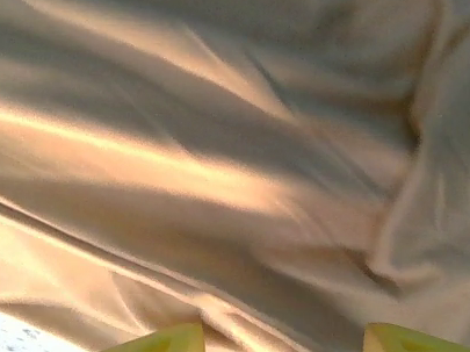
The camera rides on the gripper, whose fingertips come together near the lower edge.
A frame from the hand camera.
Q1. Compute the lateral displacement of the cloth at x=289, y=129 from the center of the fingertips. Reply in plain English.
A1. It comes to 0.3 centimetres right.

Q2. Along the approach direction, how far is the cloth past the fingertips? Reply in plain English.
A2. 11.5 centimetres.

